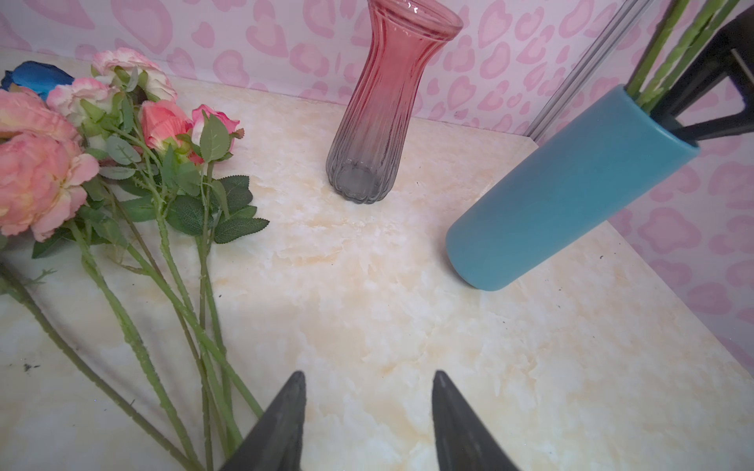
### If a fog effect that thickens with distance were added to this image, which of the pink rose near <124, 57> or the blue vase would look more washed out?
the pink rose

### When rendering a z-buffer whose values increase with distance from the camera, which has the larger value, the pink rose near <124, 57> or the blue vase?
the pink rose

### Which half, top or bottom, does the blue vase occupy after the frame is given a three-quarter turn clockwise?
top

### Seen from behind a backlit sign showing this photo, does the pink rose near <124, 57> appear to the right or left of the blue vase?
right

### If the robot collected items in top-down order as shown in the photo, which of the blue vase or the pink rose near <124, 57> would be collected later?
the blue vase

### A graduated filter darkens the photo progressively toward its top edge. Which of the blue vase or the pink rose near <124, 57> gets darkened more?
the pink rose

